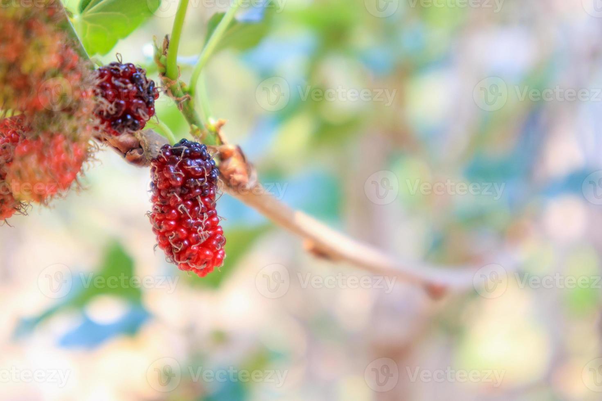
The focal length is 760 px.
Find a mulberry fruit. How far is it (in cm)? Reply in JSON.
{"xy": [186, 208], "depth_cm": 13.4}
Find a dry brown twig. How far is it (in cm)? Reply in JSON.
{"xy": [302, 221], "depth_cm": 15.6}
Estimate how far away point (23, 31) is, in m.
0.11
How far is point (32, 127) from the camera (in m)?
0.12
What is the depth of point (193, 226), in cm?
13.3
